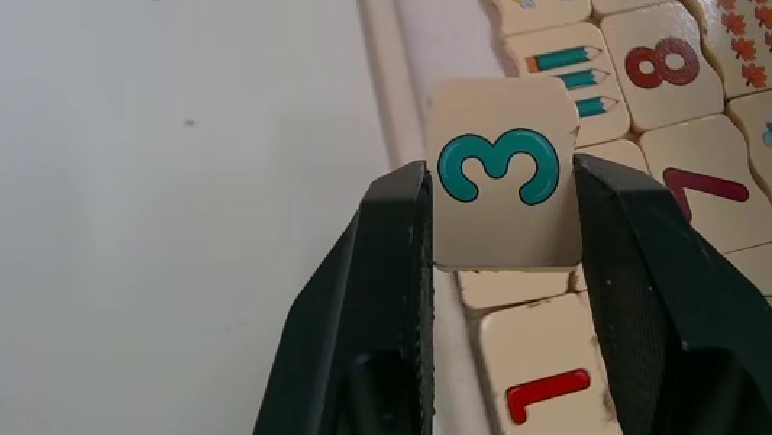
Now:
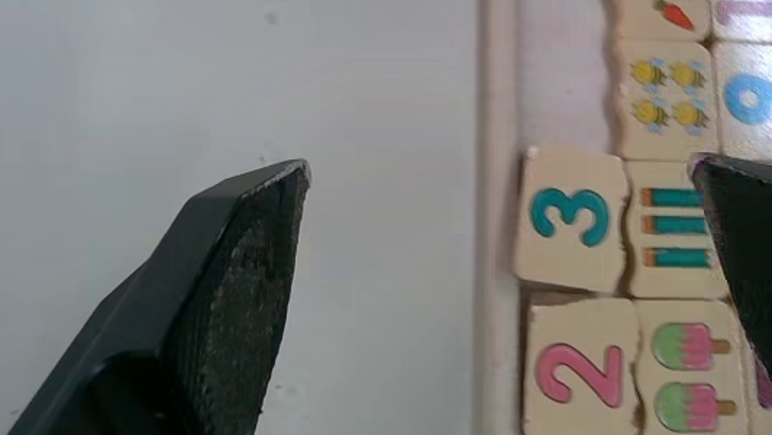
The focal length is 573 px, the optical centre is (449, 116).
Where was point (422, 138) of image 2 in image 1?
[317, 66]
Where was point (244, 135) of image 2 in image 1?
[151, 104]
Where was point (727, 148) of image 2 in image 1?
[599, 6]
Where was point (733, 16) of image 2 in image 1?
out of view
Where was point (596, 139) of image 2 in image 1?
[479, 32]
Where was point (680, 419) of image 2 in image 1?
hidden
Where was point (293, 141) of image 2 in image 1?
[198, 98]
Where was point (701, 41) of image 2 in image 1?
out of view
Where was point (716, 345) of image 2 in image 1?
hidden
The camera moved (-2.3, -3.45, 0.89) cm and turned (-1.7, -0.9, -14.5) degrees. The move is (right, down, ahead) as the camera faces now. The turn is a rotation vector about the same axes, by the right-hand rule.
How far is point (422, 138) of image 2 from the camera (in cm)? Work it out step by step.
Match in image 1: (317, 66)
Lens distortion: small
Without the rotation = (317, 66) rotated by (1.7, 0.9, 14.5) degrees = (345, 19)
Disparity in y = 19 - 138 = -119 px
Pixels from centre = 19 - 116 = -97 px
Depth = (focal length × move down - pixels from centre × move ahead) / disparity = (573 × (-3.45) - (-97) × 0.89) / (-119) = (-1976.85 - (-86.33)) / (-119) = -1890.52 / (-119) = 15.9 cm
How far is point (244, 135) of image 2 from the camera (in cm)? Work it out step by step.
Match in image 1: (151, 104)
Lens distortion: small
Without the rotation = (151, 104) rotated by (1.7, 0.9, 14.5) degrees = (176, 15)
Disparity in y = 15 - 135 = -120 px
Pixels from centre = 15 - 116 = -101 px
Depth = (focal length × move down - pixels from centre × move ahead) / disparity = (573 × (-3.45) - (-101) × 0.89) / (-120) = (-1976.85 - (-89.89)) / (-120) = -1886.96 / (-120) = 15.7 cm
